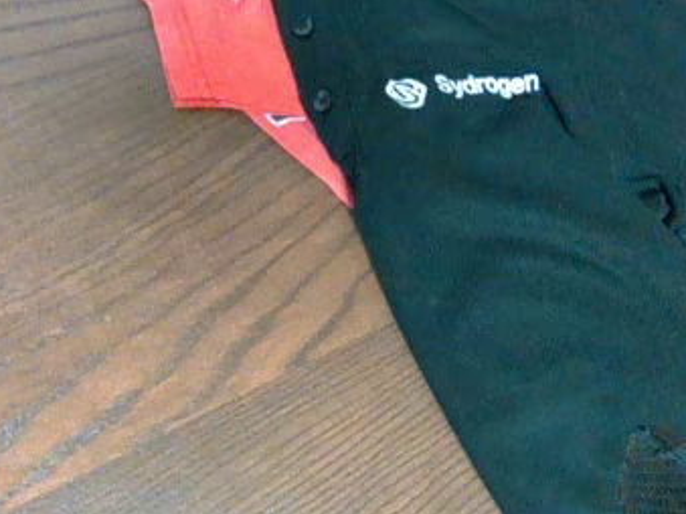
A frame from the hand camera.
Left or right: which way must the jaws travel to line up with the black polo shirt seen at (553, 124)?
right
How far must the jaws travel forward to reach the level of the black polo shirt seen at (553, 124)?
28.0cm
